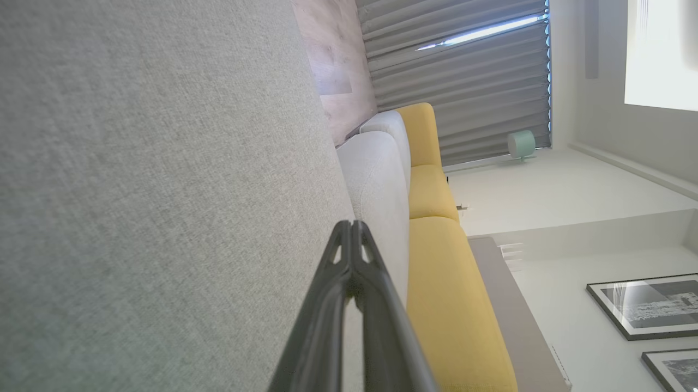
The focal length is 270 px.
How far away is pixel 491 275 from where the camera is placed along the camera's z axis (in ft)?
5.05

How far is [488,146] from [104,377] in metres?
3.95

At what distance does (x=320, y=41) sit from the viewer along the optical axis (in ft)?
5.29

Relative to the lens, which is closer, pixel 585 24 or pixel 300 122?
pixel 300 122

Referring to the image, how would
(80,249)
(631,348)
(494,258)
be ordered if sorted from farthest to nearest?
(494,258)
(631,348)
(80,249)

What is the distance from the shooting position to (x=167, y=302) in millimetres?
114

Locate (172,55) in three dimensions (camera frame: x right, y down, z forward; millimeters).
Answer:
(-91, -79, 134)

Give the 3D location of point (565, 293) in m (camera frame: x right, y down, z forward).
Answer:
(1.341, 0.532, 1.592)

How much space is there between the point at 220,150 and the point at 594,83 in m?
3.87

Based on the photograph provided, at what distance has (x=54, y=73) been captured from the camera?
0.09 m

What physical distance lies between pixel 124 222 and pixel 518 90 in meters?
3.95

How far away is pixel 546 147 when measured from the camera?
3.31 metres

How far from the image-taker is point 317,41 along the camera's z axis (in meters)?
1.55

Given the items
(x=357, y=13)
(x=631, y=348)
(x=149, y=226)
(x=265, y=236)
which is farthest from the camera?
(x=357, y=13)

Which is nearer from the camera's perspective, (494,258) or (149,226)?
(149,226)

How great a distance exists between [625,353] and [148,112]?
191.7 centimetres

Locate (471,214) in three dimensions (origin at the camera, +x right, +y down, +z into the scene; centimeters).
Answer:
(103.9, 6.3, 223.9)

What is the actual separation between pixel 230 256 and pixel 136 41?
0.11 m

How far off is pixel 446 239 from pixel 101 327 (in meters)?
1.50

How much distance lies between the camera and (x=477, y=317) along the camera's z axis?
93.8 cm

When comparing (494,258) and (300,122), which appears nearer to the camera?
(300,122)

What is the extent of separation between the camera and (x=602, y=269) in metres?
1.67

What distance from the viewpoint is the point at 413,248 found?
4.673ft
